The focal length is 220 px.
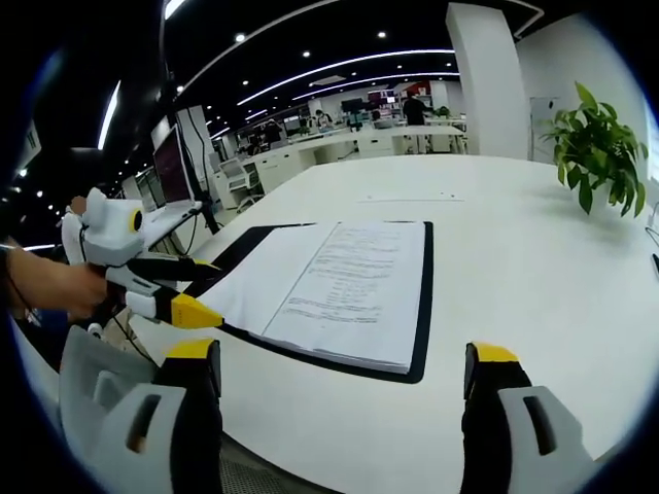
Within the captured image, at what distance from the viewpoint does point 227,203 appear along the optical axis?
3364 millimetres

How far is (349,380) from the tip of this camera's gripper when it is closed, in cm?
9.8

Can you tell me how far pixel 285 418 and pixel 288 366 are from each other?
64 mm

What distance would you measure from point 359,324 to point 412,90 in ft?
23.87

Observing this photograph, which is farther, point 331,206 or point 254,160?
point 254,160

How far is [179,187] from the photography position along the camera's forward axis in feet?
1.65

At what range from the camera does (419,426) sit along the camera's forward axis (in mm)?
136

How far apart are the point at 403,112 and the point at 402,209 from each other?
4.39 meters

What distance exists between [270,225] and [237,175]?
3.04m

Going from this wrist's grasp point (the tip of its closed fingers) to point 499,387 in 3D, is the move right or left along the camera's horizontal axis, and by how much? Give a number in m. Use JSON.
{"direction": "right", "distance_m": 0.058}

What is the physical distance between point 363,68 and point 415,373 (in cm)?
681.2

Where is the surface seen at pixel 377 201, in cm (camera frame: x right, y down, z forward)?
(10.3, -13.5, 55.3)

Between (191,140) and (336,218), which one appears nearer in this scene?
(336,218)

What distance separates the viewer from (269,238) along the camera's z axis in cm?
50.8

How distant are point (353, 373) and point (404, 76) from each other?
7343 mm

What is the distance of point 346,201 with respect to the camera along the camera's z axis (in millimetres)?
595

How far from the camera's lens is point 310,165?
2.79m

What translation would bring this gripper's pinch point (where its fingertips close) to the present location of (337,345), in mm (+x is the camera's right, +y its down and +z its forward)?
(-5, 39, 96)

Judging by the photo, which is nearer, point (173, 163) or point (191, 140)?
point (173, 163)

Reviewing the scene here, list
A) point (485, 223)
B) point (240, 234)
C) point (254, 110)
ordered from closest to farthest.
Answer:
point (485, 223), point (240, 234), point (254, 110)

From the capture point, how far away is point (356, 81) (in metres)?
4.91

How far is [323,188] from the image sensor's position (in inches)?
29.55

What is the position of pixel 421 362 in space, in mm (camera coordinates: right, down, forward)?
(85, 112, 190)

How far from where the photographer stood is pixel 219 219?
321.2 centimetres

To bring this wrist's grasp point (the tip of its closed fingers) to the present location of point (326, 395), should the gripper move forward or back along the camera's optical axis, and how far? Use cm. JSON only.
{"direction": "forward", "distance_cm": 5.9}

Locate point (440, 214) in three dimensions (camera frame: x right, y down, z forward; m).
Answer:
(0.220, -0.082, 0.428)

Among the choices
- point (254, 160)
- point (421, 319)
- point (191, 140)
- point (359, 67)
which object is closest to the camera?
point (421, 319)
